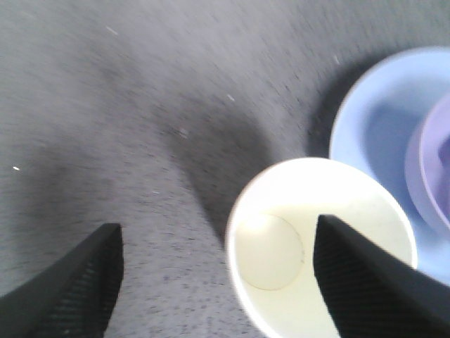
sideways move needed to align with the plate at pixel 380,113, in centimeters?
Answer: 14.8 cm right, approximately.
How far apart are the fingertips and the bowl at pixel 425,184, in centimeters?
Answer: 20.1 cm, roughly.
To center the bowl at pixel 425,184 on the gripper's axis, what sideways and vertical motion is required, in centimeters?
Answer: You'd move 15.3 cm right and 4.3 cm down.
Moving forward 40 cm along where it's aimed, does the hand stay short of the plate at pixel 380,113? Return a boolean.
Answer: false
